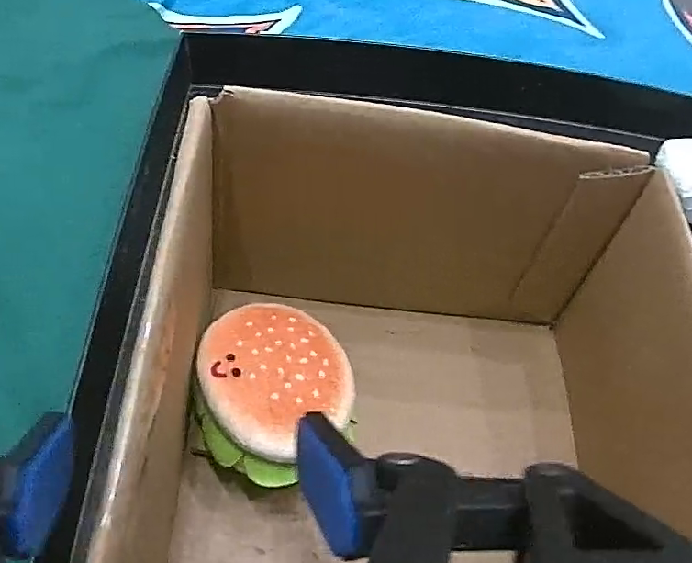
**Which lies at a shorter distance from the camera: the surface at (588, 378) or the surface at (199, 230)?**
The surface at (199, 230)

**Which is closer to where the photo was taken from, the open cardboard box at pixel (426, 192) or the surface at (203, 165)?**
The surface at (203, 165)

**Which has the larger depth value, the burger plush at pixel (275, 377) or the surface at (487, 320)?**
The surface at (487, 320)

**Give the 3D distance separating the burger plush at pixel (275, 377) and the open cardboard box at pixel (426, 192). No need to be exact.**
About 74 mm

**What depth does the camera see the surface at (463, 194) at? No need to be exact.**
About 216 mm

**What is the depth value of the surface at (544, 231)? No need to be exact.**
About 226 mm

